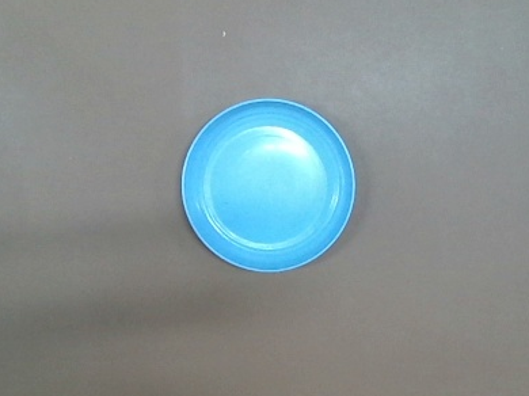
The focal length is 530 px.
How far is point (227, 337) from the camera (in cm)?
64.8
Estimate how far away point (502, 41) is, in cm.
58.4
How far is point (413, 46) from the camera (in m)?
0.587
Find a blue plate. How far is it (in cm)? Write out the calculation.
Pixel: (269, 176)
Endpoints: (182, 185), (354, 185)
Size in the image = 354 - 182 = 172 px
Real size ≈ 19.6 cm
Depth = focal length · real size / size in the image = 530 · 19.6 / 172 = 60.4 cm
